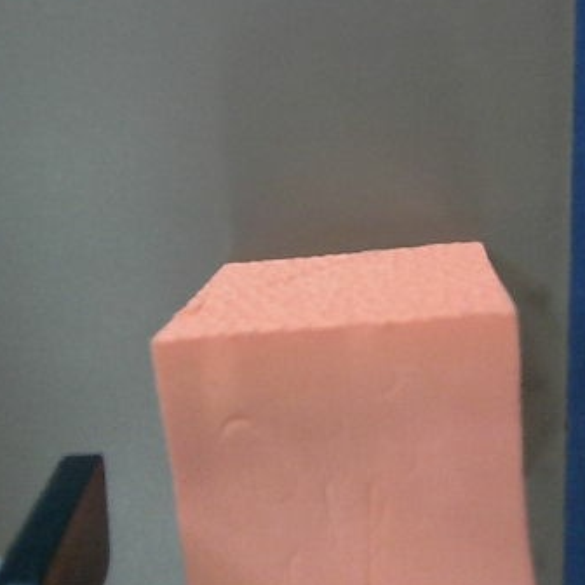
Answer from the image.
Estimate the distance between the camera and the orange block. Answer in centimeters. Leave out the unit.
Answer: 12.4
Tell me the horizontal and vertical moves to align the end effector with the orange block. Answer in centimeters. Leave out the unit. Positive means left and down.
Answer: [+0.4, -2.9]
